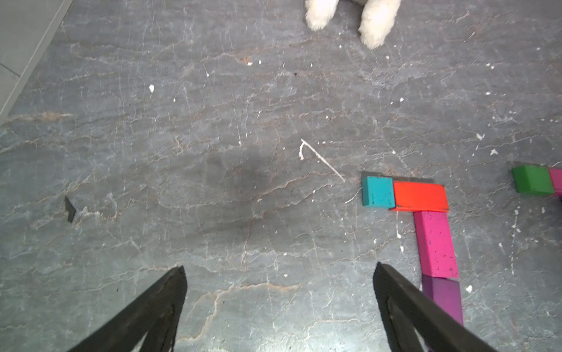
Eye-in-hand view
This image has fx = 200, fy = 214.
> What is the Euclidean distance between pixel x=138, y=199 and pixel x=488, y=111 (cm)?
46.5 centimeters
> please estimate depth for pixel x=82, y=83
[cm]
25.0 centimeters
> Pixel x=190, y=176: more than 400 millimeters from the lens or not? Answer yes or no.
no
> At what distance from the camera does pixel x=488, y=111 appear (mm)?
277 millimeters
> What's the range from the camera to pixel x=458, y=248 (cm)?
21.9 centimeters
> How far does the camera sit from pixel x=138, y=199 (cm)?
21.2 centimeters
